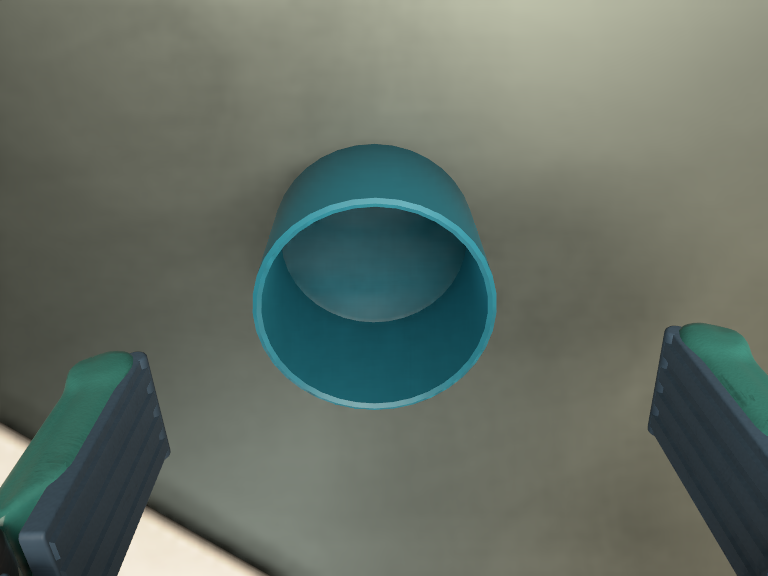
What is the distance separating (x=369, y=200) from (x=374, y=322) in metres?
0.08

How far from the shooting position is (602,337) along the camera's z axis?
10.11 inches

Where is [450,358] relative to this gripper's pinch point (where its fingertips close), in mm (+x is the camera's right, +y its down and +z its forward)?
(16, 2, 75)

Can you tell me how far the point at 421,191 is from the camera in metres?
0.19

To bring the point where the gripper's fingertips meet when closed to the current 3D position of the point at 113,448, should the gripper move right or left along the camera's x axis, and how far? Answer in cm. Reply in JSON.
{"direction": "left", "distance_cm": 4.8}

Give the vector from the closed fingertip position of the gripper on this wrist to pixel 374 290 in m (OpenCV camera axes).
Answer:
(-0.008, -0.019, 0.108)

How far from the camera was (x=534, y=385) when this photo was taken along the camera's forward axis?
0.875ft

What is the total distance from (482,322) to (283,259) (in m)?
0.07

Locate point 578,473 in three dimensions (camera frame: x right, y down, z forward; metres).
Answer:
(0.082, 0.078, 0.289)

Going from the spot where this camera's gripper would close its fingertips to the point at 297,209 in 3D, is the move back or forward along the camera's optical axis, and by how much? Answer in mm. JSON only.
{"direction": "forward", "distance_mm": 54}

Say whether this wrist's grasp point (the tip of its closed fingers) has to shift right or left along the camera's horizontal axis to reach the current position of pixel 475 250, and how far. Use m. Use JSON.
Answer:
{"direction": "right", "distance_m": 0.020}

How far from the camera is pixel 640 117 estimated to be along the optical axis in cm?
21.8

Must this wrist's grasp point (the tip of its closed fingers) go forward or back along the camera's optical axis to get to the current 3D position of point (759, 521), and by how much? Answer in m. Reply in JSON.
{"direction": "back", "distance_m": 0.036}

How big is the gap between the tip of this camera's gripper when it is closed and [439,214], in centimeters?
5.9

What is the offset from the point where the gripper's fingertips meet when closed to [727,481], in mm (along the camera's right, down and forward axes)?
(49, 11, -27)

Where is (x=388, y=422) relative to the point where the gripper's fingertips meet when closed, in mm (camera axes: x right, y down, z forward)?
(-3, 34, 139)

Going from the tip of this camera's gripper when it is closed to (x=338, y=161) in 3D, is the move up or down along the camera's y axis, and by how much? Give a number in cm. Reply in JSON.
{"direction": "up", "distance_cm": 5.8}

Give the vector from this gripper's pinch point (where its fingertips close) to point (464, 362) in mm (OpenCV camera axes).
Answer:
(19, 2, 67)

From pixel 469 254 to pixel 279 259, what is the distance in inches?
2.48

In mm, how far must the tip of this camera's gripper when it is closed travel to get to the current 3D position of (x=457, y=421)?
146
